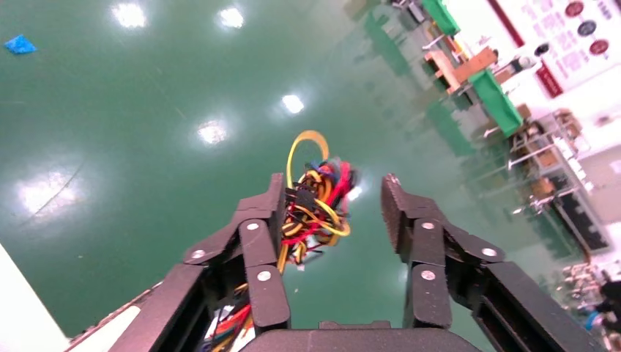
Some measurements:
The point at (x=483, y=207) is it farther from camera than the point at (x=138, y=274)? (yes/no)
Yes.
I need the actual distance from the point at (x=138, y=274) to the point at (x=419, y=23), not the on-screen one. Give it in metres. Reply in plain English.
6.54 metres
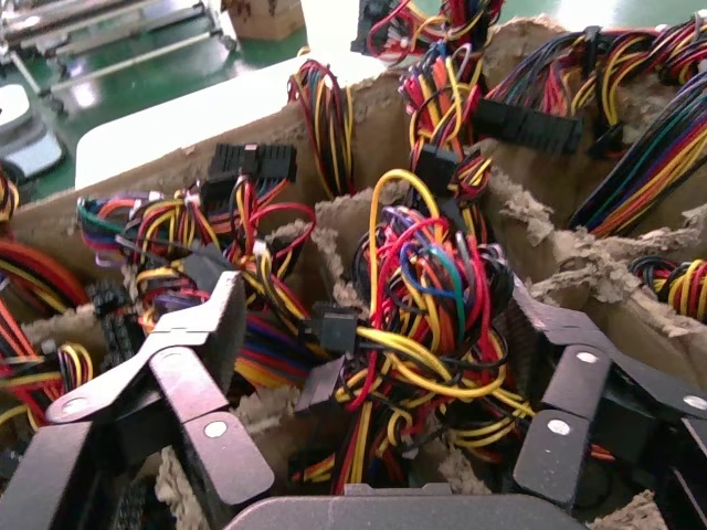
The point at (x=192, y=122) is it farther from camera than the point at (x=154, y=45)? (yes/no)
No.
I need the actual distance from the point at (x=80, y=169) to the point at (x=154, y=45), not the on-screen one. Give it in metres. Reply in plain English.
2.71 metres
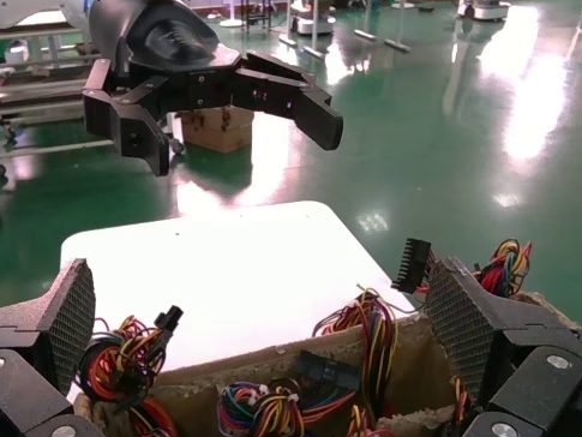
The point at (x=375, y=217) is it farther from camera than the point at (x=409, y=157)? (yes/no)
No.
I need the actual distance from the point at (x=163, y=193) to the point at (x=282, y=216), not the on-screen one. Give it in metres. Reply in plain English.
1.71 metres
